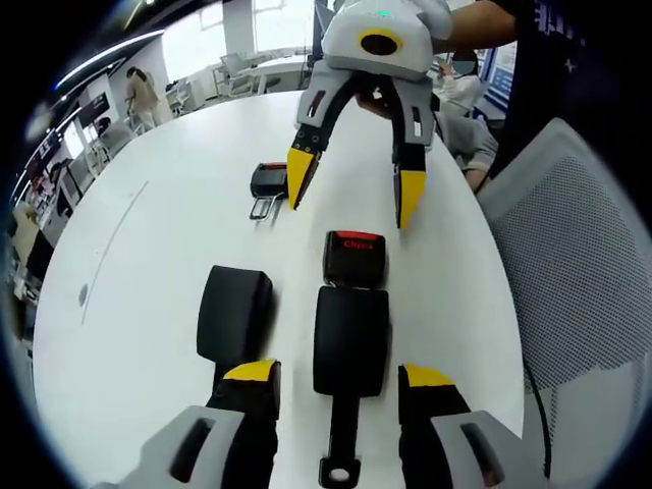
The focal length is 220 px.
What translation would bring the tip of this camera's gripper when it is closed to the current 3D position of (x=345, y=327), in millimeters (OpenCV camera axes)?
(3, -14, 19)

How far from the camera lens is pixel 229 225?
0.702 ft

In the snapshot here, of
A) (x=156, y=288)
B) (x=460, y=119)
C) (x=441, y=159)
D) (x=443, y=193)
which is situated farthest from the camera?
(x=460, y=119)

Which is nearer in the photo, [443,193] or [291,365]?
[291,365]

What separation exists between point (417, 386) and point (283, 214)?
0.199 m

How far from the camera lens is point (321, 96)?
0.445ft

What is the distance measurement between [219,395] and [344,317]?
0.091 m

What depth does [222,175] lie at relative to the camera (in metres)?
0.262

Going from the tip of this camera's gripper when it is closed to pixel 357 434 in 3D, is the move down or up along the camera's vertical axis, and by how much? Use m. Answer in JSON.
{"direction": "down", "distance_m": 0.071}

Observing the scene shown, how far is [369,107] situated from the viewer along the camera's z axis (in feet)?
0.565

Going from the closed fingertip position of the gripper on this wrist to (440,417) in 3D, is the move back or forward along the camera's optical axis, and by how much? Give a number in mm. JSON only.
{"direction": "back", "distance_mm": 61}

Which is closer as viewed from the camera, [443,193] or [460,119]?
[443,193]

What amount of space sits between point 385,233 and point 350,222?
3.7cm

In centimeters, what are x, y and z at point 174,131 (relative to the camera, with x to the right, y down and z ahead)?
(-45.3, -36.0, 39.9)

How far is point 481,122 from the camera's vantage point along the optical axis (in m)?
0.725

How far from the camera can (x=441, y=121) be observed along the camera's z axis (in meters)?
0.857

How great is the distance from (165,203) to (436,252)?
1.198 ft

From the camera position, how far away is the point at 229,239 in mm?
205

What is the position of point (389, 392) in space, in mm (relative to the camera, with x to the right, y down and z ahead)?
(41, 101, 138)

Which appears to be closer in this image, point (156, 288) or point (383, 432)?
point (383, 432)

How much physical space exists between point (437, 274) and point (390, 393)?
116 millimetres

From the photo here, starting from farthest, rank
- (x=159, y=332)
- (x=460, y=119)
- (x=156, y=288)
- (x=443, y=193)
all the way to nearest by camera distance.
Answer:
(x=460, y=119) → (x=443, y=193) → (x=156, y=288) → (x=159, y=332)

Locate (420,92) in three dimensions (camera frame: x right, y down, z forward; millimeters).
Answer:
(68, -134, 124)

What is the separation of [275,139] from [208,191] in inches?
5.75

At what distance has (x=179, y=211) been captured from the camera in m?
0.229

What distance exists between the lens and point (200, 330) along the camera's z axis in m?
0.131

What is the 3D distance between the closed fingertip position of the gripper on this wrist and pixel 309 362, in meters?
0.046
